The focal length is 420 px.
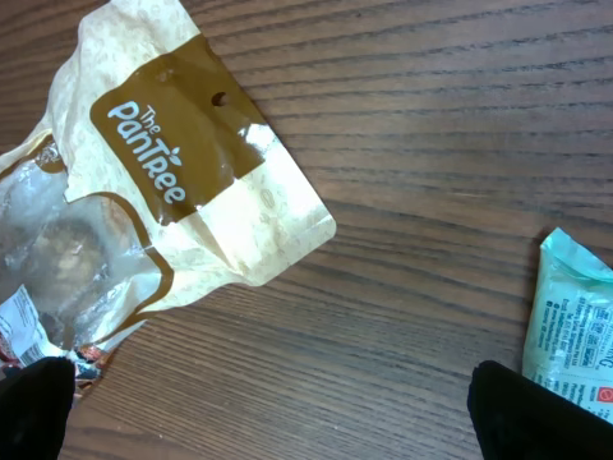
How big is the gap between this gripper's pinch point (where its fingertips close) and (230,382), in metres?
0.134

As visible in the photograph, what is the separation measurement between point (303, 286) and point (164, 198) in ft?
0.248

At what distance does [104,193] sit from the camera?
0.647 ft

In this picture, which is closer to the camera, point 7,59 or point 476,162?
point 476,162

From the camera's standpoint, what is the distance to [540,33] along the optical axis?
150 mm

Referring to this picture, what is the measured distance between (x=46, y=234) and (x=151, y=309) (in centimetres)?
7.1

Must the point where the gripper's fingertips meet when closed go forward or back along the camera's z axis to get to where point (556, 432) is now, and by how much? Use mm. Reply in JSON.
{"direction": "back", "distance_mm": 25}

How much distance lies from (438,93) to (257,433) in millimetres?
184

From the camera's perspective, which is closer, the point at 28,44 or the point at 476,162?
the point at 476,162

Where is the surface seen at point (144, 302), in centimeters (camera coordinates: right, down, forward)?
(-8.5, 3.8, 21.2)

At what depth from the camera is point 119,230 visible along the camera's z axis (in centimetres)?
19.9

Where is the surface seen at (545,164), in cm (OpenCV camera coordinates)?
(8.6, -2.4, 15.6)

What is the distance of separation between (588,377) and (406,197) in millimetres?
86

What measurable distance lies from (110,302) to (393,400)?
151 millimetres

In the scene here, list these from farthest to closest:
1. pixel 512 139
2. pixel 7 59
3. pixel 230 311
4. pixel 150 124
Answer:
pixel 7 59, pixel 230 311, pixel 150 124, pixel 512 139

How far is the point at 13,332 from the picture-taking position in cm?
22.7

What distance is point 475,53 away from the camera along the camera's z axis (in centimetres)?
15.7

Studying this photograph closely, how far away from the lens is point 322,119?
17.8cm

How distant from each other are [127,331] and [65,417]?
0.146 m

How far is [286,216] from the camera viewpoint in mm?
184

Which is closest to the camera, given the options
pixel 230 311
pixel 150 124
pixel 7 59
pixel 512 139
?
pixel 512 139

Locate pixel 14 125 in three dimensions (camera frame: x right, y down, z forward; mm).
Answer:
(-179, -64, 238)

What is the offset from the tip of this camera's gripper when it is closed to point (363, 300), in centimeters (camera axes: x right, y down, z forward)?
(3.3, -0.3, 9.1)

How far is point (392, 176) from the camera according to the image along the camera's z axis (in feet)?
0.568

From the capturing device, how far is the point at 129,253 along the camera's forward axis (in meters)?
0.201

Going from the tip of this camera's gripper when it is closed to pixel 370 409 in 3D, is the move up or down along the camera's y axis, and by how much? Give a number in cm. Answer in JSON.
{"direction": "down", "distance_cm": 4.8}

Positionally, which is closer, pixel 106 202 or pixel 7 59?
pixel 106 202
